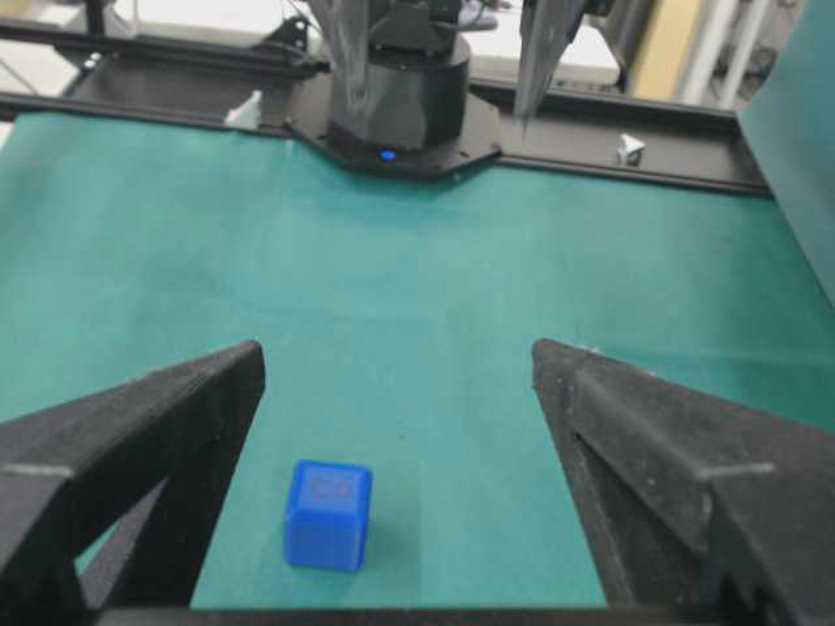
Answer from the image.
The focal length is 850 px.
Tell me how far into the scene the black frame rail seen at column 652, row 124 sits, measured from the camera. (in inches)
34.2 in

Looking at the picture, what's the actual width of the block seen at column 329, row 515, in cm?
4.0 cm

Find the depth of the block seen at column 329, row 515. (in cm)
40.3 cm

